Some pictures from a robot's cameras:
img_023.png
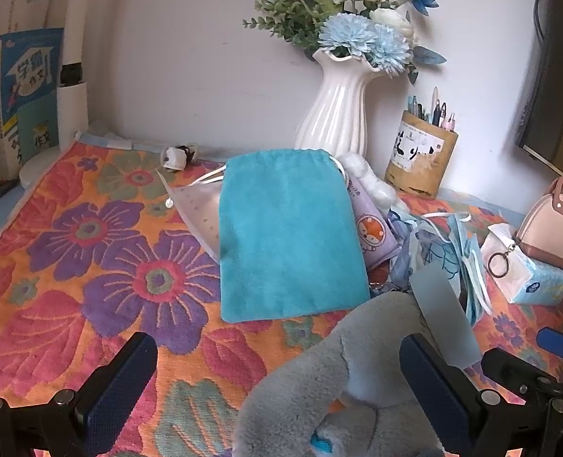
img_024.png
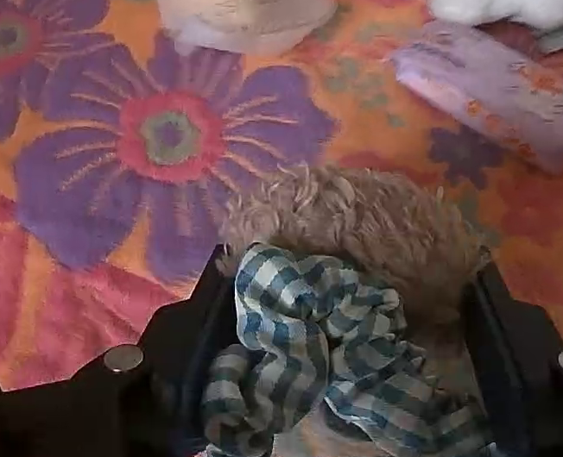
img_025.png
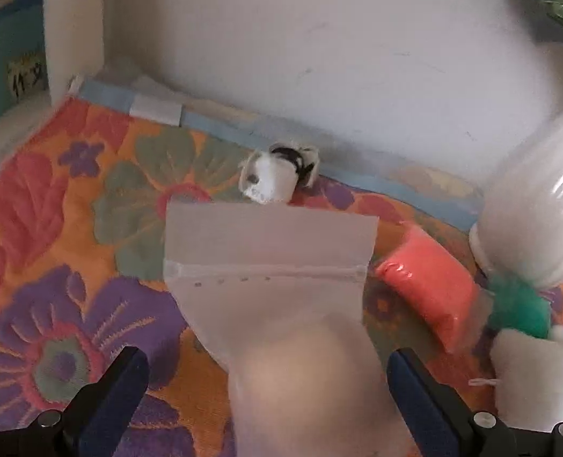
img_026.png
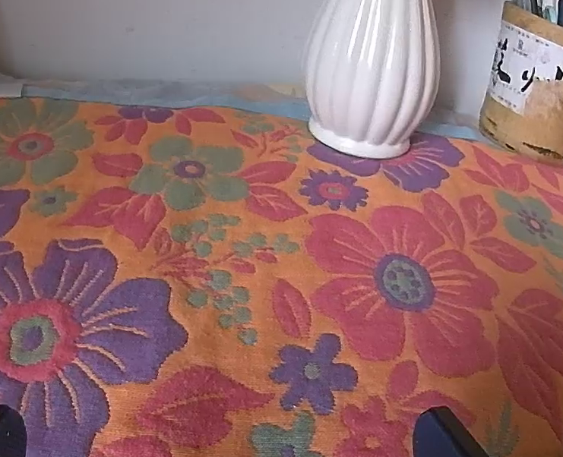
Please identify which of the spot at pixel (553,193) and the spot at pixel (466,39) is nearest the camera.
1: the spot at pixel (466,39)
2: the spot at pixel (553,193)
2
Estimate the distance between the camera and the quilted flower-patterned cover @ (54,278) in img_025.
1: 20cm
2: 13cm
2
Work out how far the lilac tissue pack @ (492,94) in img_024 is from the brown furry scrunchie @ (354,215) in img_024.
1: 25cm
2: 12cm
2
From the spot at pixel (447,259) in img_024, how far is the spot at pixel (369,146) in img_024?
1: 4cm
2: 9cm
2
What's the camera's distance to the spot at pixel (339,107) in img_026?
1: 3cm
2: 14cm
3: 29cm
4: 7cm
3
